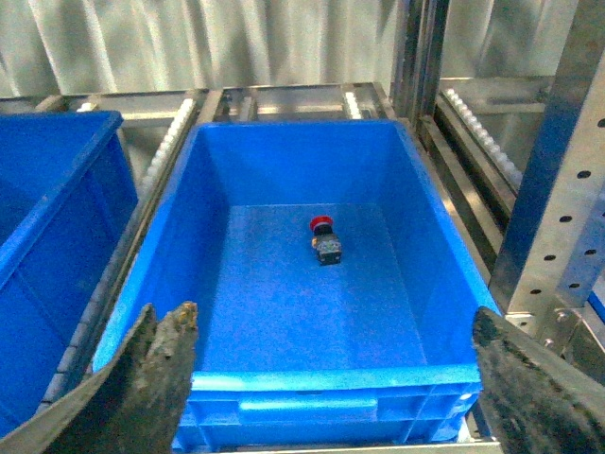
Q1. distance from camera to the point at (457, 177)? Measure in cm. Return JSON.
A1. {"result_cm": 78.7}

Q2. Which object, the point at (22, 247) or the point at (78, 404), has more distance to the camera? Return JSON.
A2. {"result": "point at (22, 247)"}

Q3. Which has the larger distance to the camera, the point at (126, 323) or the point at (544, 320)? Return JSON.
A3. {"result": "point at (544, 320)"}

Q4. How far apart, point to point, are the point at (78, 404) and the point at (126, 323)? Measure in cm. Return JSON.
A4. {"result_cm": 28.9}

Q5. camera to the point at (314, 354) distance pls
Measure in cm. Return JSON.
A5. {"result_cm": 47.4}

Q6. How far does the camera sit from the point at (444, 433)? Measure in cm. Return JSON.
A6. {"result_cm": 36.0}

